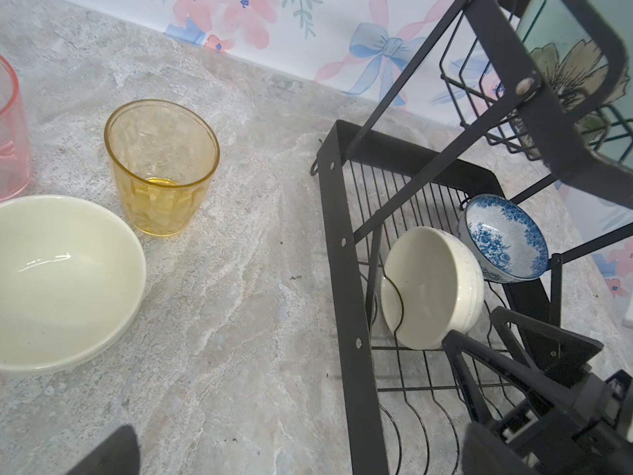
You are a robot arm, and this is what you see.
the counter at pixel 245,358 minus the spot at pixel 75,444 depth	78 millimeters.
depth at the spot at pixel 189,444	244 millimeters.
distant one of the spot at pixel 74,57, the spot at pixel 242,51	The spot at pixel 242,51.
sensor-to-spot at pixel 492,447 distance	81 millimeters.
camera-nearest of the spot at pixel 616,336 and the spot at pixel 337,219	The spot at pixel 337,219.
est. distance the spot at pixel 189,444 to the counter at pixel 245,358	75 millimeters.
